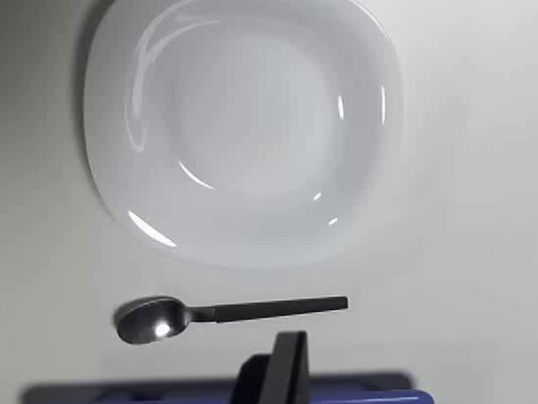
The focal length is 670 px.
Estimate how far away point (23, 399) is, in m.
0.59
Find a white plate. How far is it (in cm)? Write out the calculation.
Position in the image: (251, 110)
Endpoints: (82, 101), (396, 130)
Apparent size = √((396 − 82)² + (130 − 101)²) = 315 px
True size ≈ 22.4 cm
Distance from the camera = focal length × true size ÷ apparent size = 670 × 22.4 ÷ 315 = 47.6 cm
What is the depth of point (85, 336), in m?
0.57
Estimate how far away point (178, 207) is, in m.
0.51
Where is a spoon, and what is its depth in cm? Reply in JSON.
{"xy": [270, 308], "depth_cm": 57.0}
